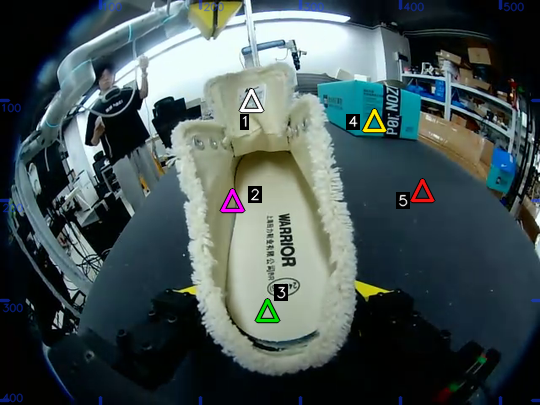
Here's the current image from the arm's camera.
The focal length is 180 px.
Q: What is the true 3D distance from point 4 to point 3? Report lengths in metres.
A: 0.460 meters
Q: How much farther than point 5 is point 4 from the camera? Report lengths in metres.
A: 0.163 meters
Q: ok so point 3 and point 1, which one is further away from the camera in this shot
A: Point 1
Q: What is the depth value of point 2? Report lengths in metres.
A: 0.121 meters
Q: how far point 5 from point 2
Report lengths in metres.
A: 0.242 meters
